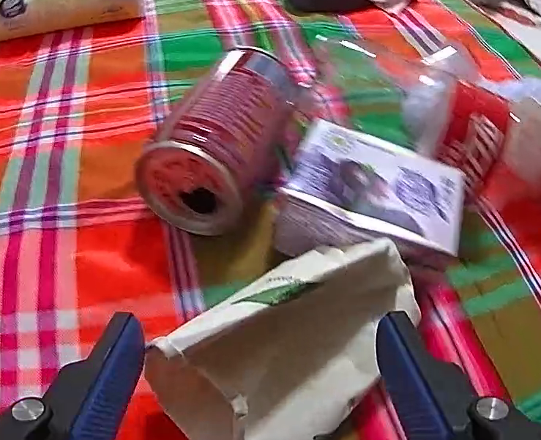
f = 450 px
What's the camera's distance to the crumpled white paper bag located at (291, 370) in m? Leave out the unit. Write "N/A" for anything that's not in the picture.

0.136

red can visible? True or false?

True.

Please tell me the depth of the purple carton located at (372, 195) as seen from the camera. Report lengths in m. Leave out the unit. Write "N/A" for anything that's not in the picture.

0.168

Report the point-to-point distance between the spot at pixel (439, 116) and the spot at pixel (148, 182). Report lengths in m. Leave out the unit.

0.133

